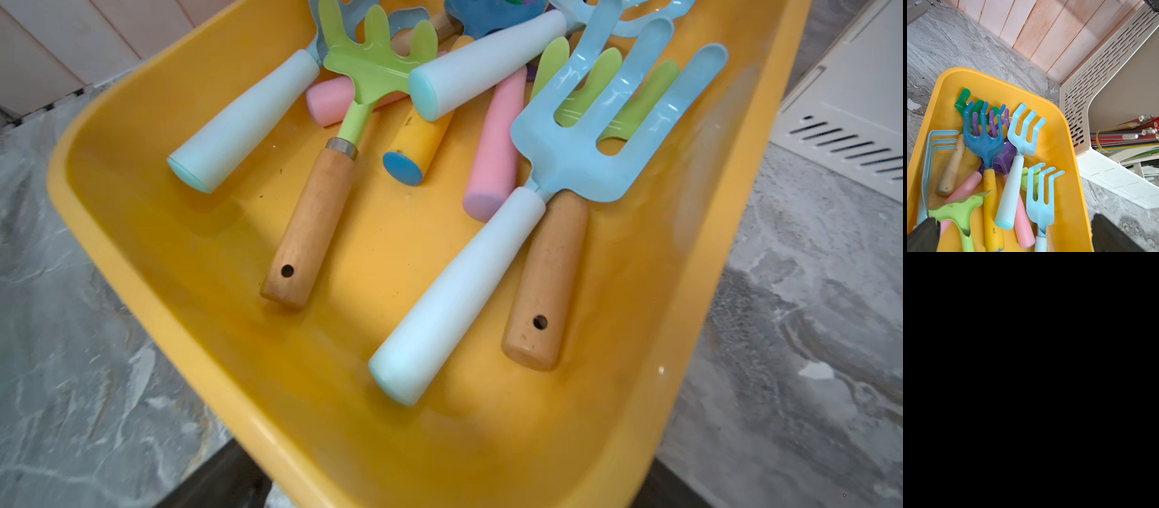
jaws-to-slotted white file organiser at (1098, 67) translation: 19.8 cm right, 4.5 cm up, 33.7 cm forward
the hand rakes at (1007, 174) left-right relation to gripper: left
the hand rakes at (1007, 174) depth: 22.9 cm
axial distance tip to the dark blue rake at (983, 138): 13.7 cm
